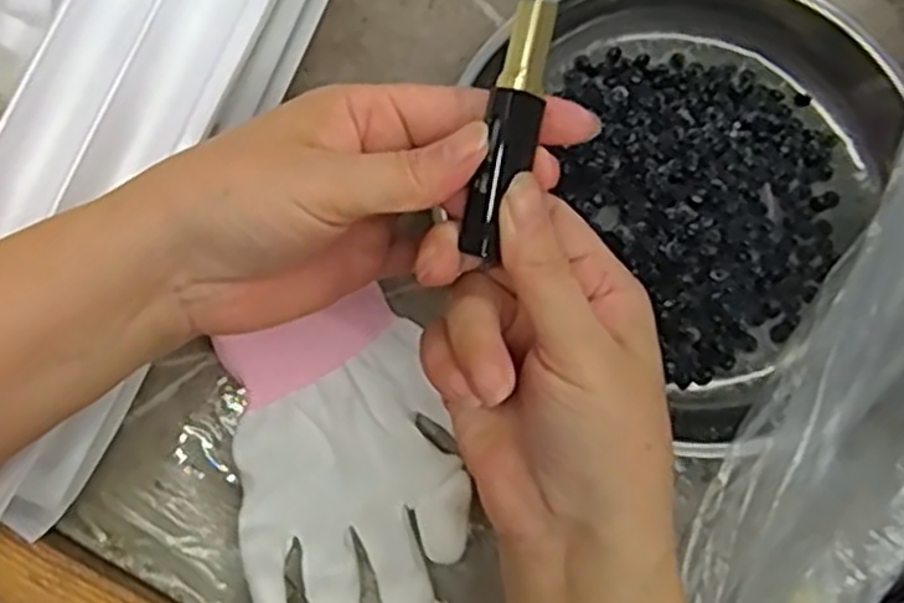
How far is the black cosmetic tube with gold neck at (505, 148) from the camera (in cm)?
27.4
